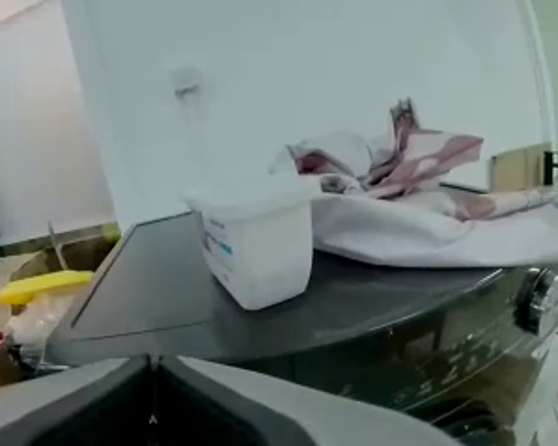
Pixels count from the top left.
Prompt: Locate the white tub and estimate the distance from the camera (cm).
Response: 256,245, 19 cm

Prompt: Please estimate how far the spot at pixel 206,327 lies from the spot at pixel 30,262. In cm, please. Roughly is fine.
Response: 116 cm

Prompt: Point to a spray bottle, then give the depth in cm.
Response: Not in view

